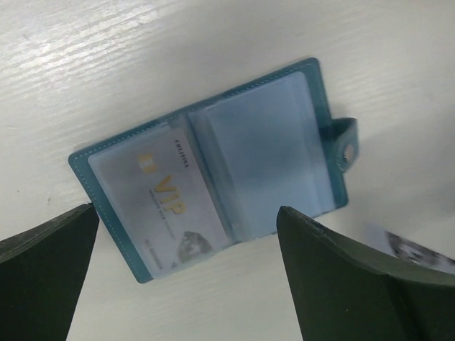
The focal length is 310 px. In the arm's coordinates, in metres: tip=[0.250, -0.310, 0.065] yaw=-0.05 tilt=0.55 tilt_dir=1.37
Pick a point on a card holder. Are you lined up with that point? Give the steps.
Card holder: pixel (190, 180)
Where the gripper would land: (184, 178)
Gap right in the image: about 0.003 m
Gap up in the image: about -0.002 m
Image right, in the arm's axes = (cos(yaw), sin(yaw)) = (cos(-0.05), sin(-0.05)) = (0.999, -0.050)
Image up, in the arm's axes = (-sin(yaw), cos(yaw)) = (0.050, 0.999)
Move = gap right * image right + gap up * image up = 0.003 * (0.999, -0.050) + (-0.002) * (0.050, 0.999) = (0.003, -0.002) m
Target = tip + move = (0.250, -0.310) + (0.003, -0.002) = (0.253, -0.312) m
Distance to move = sqrt(0.003^2 + (-0.002)^2) = 0.004 m
Lined up (within 0.02 m)? 0.004 < 0.02, so yes
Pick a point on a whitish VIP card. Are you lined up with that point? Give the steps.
Whitish VIP card: pixel (147, 173)
Where the gripper would land: (184, 178)
Gap right in the image: about -0.022 m
Gap up in the image: about 0.004 m
Image right, in the arm's axes = (cos(yaw), sin(yaw)) = (cos(-0.05), sin(-0.05)) = (0.999, -0.050)
Image up, in the arm's axes = (-sin(yaw), cos(yaw)) = (0.050, 0.999)
Move = gap right * image right + gap up * image up = -0.022 * (0.999, -0.050) + 0.004 * (0.050, 0.999) = (-0.022, 0.005) m
Target = tip + move = (0.250, -0.310) + (-0.022, 0.005) = (0.228, -0.305) m
Distance to move = sqrt((-0.022)^2 + 0.005^2) = 0.023 m
Lined up (within 0.02 m)? 0.023 >= 0.02, so no
